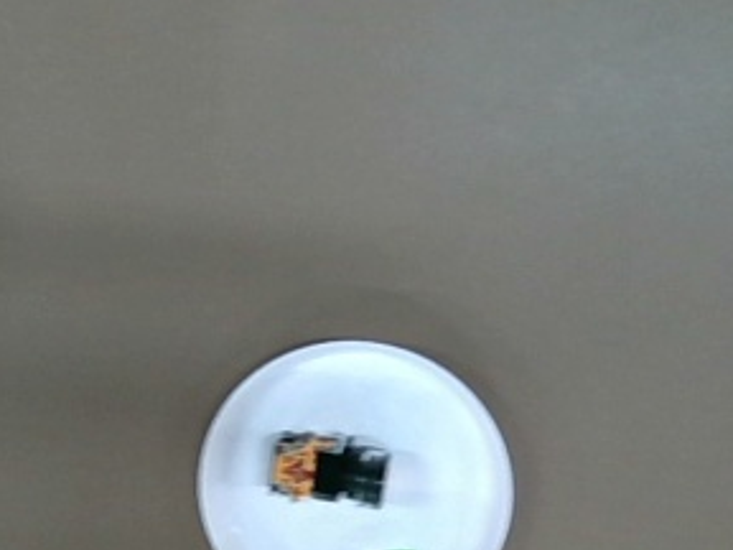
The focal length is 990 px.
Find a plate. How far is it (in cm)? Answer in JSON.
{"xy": [360, 408], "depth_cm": 58.4}
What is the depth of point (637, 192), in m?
0.548
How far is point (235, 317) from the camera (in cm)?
58.8
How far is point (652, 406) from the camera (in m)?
0.572
